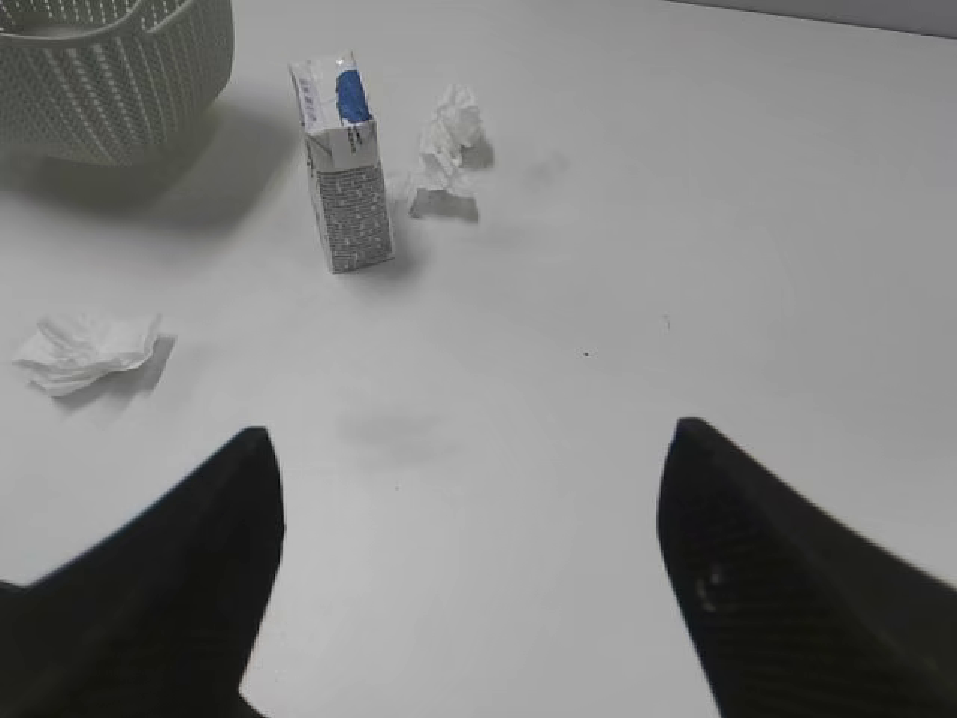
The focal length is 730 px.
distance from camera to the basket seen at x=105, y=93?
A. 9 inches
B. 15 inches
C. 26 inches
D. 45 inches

B

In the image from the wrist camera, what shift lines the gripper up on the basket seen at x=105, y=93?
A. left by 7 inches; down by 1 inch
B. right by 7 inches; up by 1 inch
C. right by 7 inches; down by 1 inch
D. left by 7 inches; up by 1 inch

D

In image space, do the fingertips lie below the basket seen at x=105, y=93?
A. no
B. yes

B

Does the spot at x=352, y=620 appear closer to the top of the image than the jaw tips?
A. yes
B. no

B

